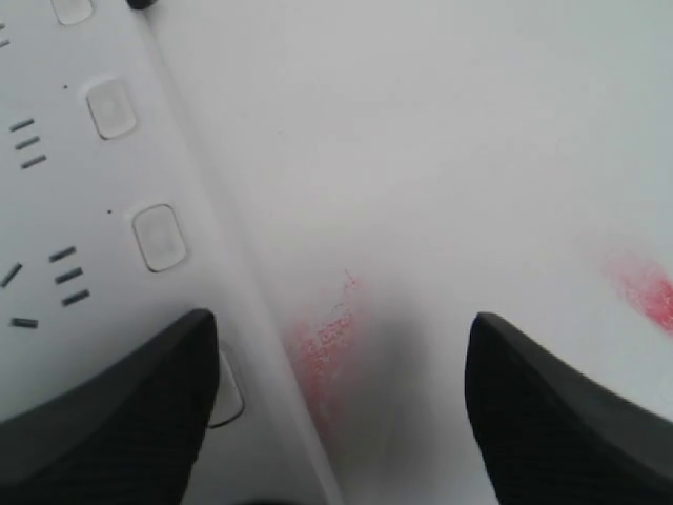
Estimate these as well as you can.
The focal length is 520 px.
(1) Looking at the picture, what's the actual width of the switch near (162, 246) (millimeters)?
Solution: 11 millimeters
(2) I'm curious how long the switch near (162, 246) is. [millimeters]
Solution: 18 millimeters
